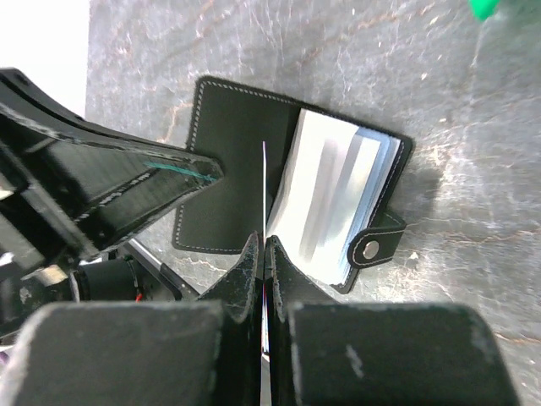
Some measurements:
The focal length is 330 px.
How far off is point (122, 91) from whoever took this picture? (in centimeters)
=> approx. 42.8cm
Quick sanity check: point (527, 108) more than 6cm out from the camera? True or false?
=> true
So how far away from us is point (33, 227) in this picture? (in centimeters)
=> approx. 15.7cm
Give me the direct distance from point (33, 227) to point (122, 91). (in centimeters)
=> approx. 32.2cm
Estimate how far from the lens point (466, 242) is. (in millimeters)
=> approx. 165mm
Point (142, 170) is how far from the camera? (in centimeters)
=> approx. 17.9cm
